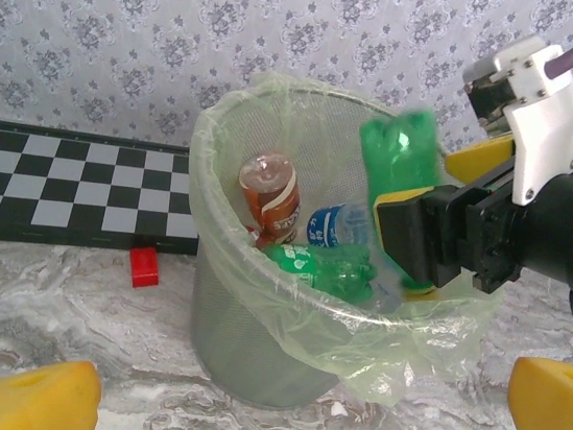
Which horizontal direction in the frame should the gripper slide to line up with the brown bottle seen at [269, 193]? Left
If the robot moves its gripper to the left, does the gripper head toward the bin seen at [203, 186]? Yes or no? Yes
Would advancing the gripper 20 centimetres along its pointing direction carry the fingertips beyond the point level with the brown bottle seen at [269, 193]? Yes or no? No
